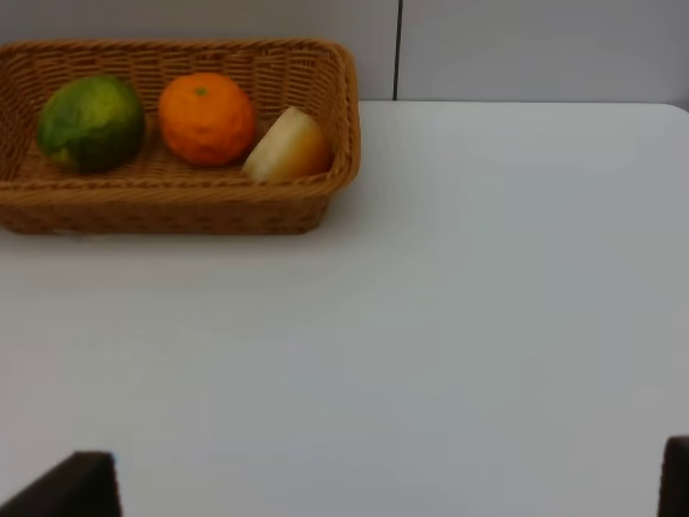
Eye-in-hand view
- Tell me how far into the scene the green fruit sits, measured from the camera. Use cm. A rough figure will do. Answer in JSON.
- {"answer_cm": 53}
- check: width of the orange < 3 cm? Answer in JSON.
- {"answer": false}
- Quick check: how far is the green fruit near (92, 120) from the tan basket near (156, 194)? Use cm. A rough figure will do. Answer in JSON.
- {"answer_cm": 10}
